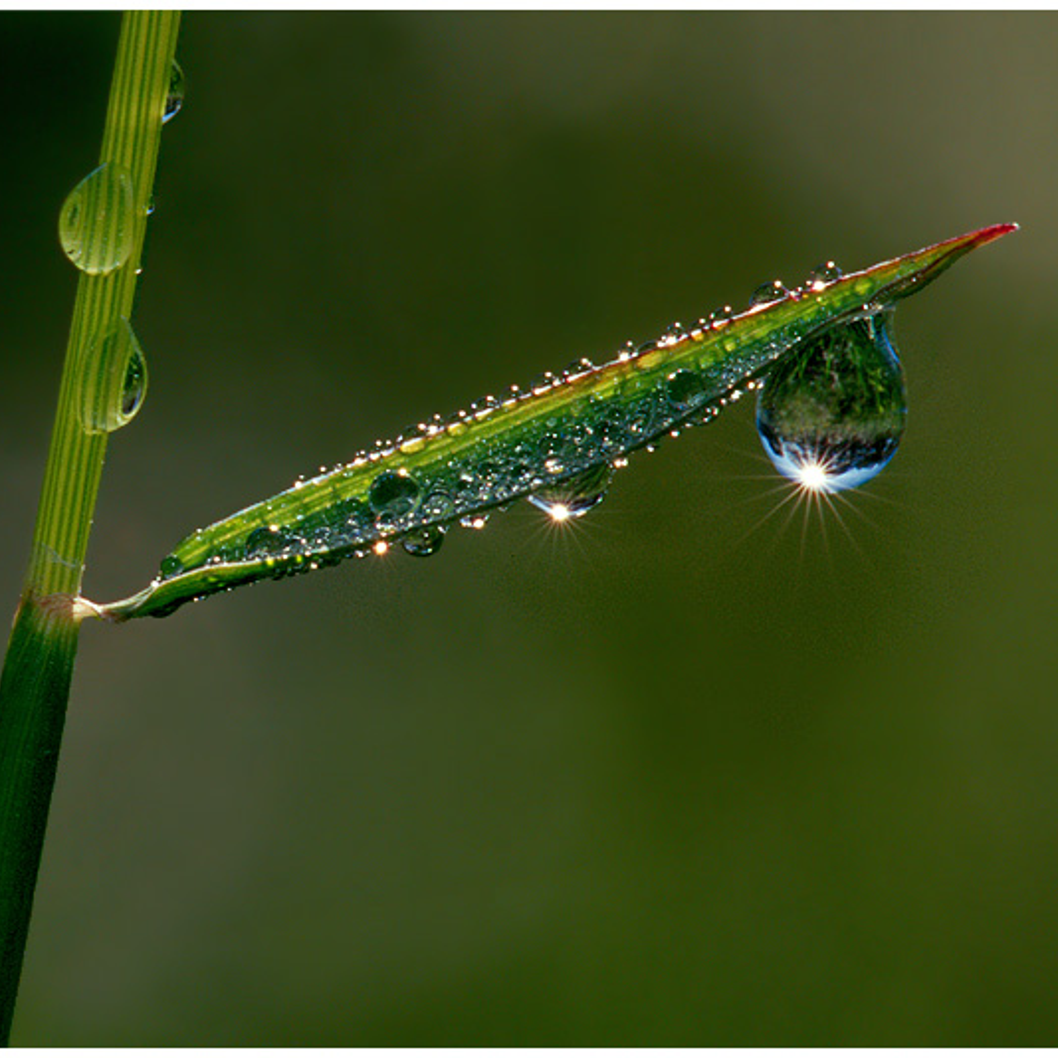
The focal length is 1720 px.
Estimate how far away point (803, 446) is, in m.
0.042
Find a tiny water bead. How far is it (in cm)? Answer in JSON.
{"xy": [835, 407], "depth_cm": 4.1}
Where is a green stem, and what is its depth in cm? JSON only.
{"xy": [38, 631], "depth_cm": 3.6}
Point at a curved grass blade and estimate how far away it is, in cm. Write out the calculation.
Pixel: (528, 438)
Edges: (100, 613), (1011, 224)
Apparent size = √((1011 − 100)² + (613 − 224)²) = 991 px
True size ≈ 2.1 cm
Depth = focal length × true size / apparent size = 1720 × 2.1 / 991 = 3.6 cm
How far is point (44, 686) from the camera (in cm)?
3.6
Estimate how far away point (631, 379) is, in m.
0.037
